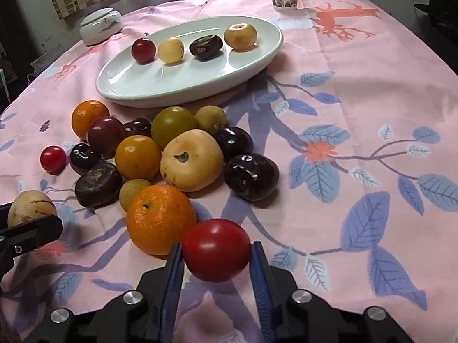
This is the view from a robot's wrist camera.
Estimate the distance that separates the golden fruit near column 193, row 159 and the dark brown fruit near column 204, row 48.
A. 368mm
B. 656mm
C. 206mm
C
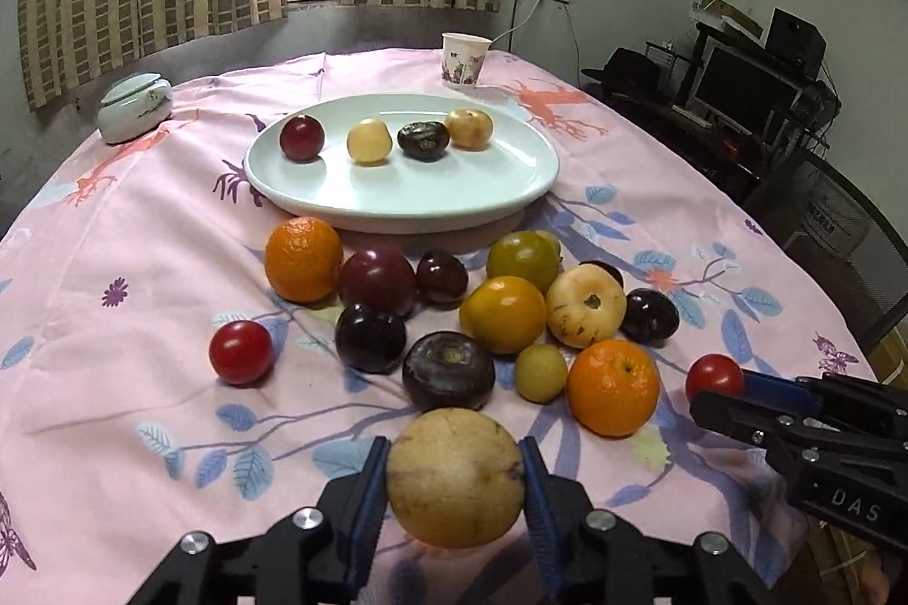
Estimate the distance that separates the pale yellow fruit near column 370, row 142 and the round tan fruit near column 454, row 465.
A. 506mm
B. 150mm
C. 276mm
C
